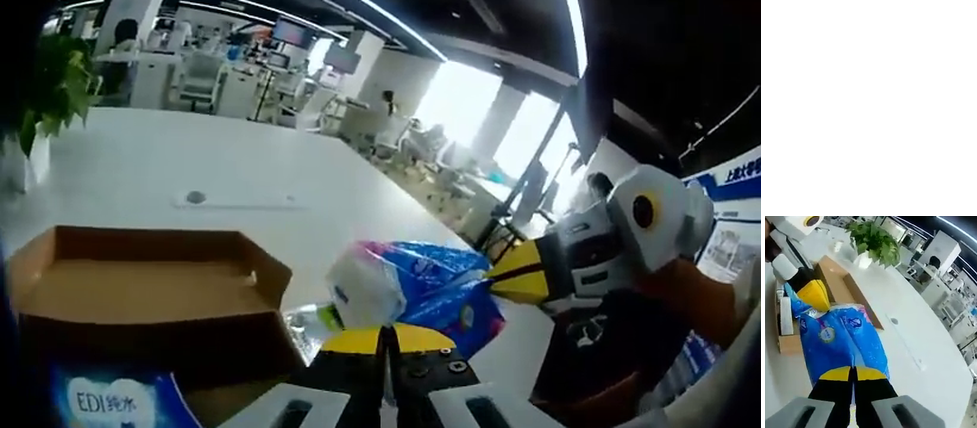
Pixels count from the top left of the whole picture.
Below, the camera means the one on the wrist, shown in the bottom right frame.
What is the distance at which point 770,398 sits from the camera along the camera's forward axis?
16.9 cm

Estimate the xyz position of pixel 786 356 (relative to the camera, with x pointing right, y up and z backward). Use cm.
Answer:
(-19.4, -8.7, -24.9)

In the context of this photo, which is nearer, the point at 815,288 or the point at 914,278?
the point at 815,288

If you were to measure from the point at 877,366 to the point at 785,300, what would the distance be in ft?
0.882

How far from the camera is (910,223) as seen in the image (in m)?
4.513

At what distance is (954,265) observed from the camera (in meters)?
4.917

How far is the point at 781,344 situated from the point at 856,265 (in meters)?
0.700

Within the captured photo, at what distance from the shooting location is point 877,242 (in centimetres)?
61.3

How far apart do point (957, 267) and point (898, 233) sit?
11.011ft

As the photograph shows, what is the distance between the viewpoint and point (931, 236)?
14.384ft

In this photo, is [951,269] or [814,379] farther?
[951,269]

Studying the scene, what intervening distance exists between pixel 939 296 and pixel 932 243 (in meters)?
3.277

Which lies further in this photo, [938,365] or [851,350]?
[938,365]

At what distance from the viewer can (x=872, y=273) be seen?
809 mm

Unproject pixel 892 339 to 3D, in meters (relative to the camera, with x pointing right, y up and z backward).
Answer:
(0.086, -0.069, -0.492)

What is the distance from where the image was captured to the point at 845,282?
1.698ft

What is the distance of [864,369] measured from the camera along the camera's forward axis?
10.4 centimetres

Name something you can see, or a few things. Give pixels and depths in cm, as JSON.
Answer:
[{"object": "soft blue plastic tissue pack", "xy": [842, 343], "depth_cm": 12.9}]
